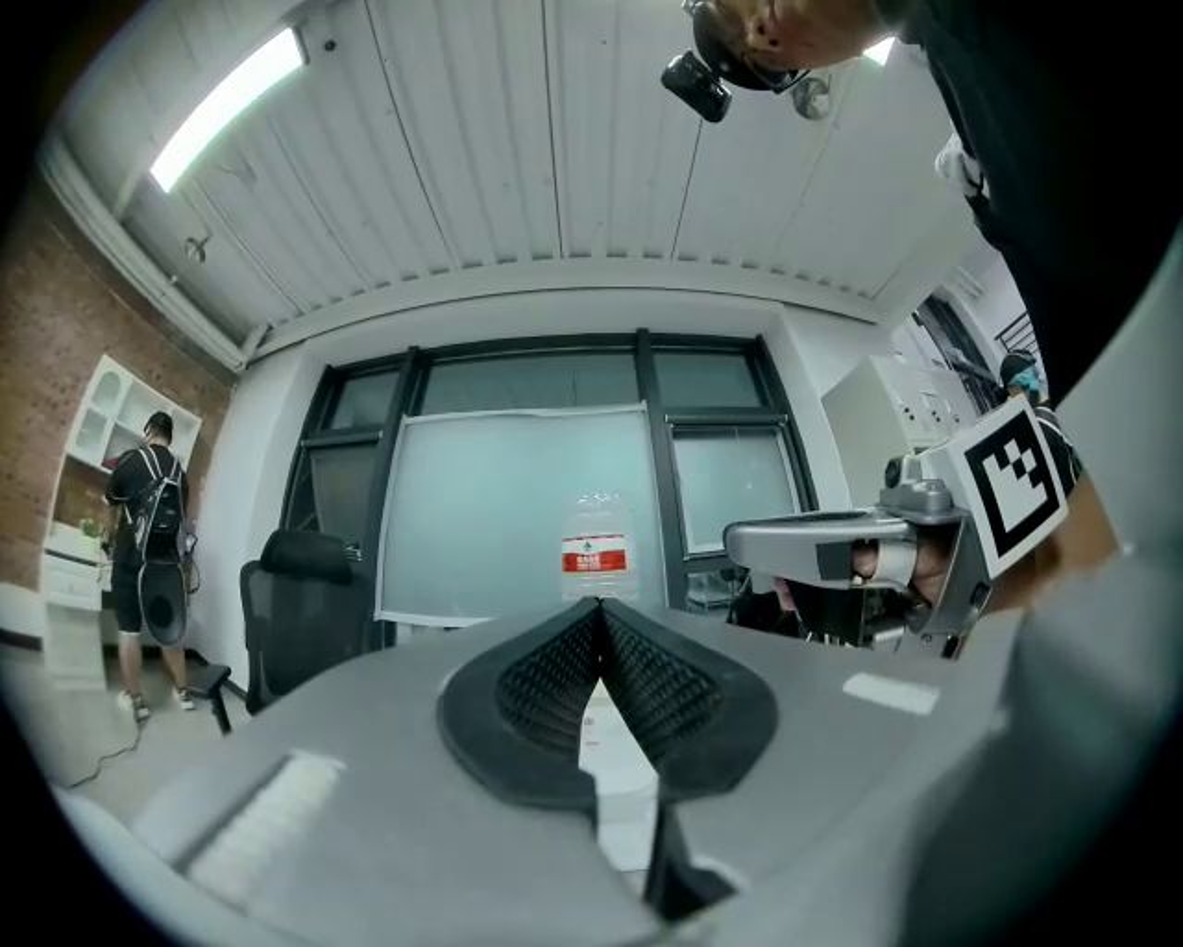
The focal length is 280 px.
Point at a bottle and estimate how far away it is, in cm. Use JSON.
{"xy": [597, 563], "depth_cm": 72.5}
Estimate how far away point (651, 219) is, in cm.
125.3
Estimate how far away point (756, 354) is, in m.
1.819
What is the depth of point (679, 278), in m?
1.520
